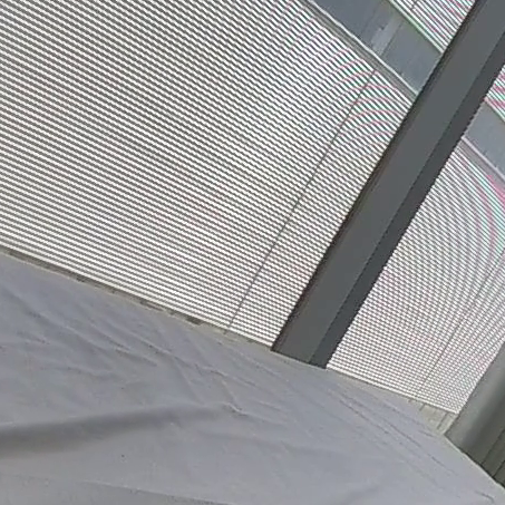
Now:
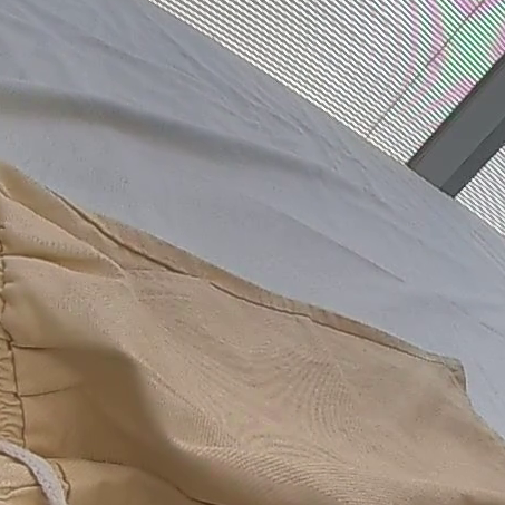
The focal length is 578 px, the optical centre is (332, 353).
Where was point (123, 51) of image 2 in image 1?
out of view
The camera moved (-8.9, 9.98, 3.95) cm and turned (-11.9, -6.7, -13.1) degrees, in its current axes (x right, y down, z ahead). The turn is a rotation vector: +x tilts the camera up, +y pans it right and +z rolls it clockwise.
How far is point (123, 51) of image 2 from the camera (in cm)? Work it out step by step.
Same point in image 1: out of view, so can't triangulate
Depth ≈ 59.7 cm
